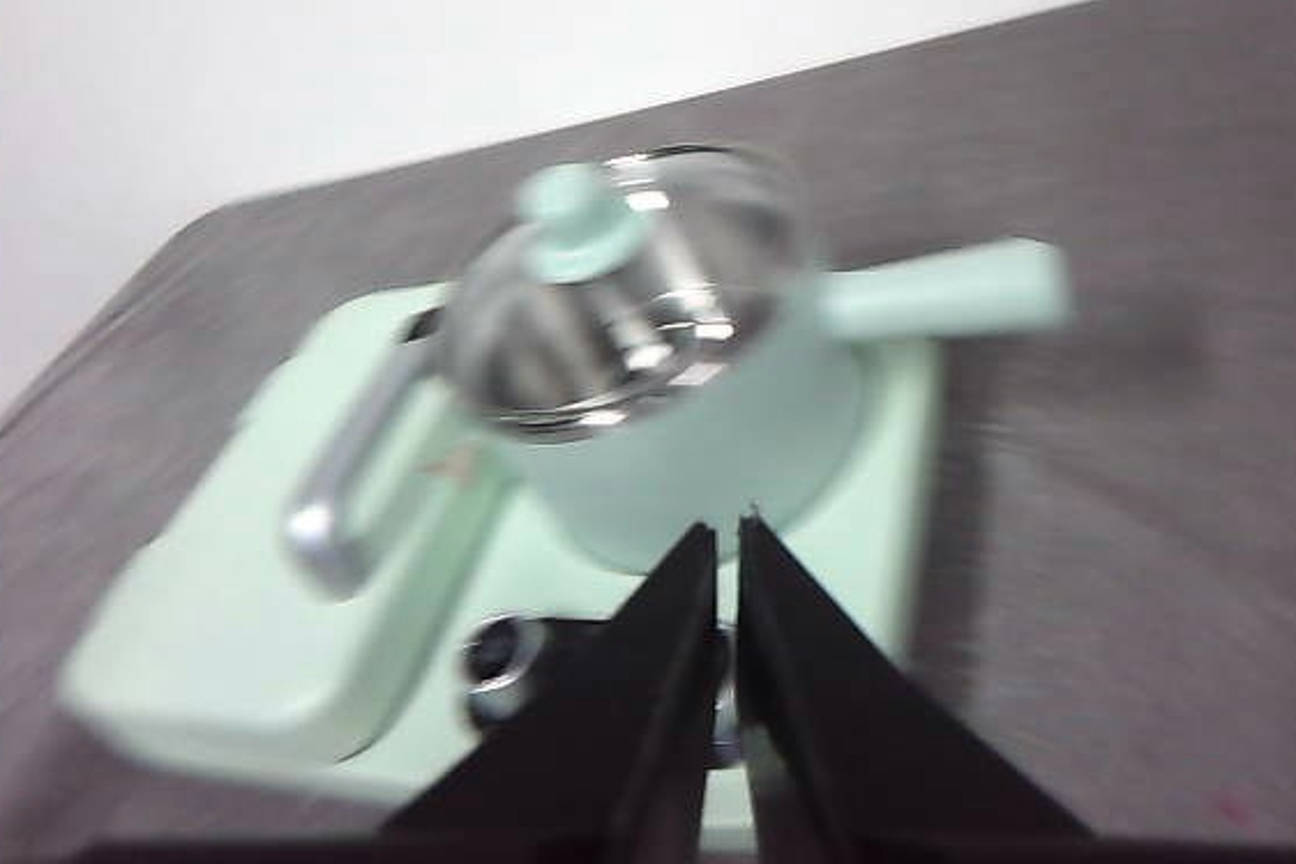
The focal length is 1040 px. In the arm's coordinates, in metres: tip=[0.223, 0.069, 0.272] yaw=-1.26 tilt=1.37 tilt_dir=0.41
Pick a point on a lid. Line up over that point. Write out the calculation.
Lid: pixel (644, 266)
Going straight down, the gripper lands: below the picture
Gap right in the picture ≈ -0.078 m
Gap up in the picture ≈ 0.259 m
Picture right, in the arm's axes = (cos(yaw), sin(yaw)) = (cos(-1.26), sin(-1.26)) = (0.306, -0.952)
Picture up, in the arm's axes = (-sin(yaw), cos(yaw)) = (0.952, 0.306)
Move = gap right * picture right + gap up * picture up = -0.078 * (0.306, -0.952) + 0.259 * (0.952, 0.306) = (0.223, 0.154) m
New position = tip + move = (0.223, 0.069) + (0.223, 0.154) = (0.446, 0.223) m
Length of the move = sqrt(0.223^2 + 0.154^2) = 0.271 m
Lined up before the move (within 0.02 m)? 0.271 >= 0.02, so no
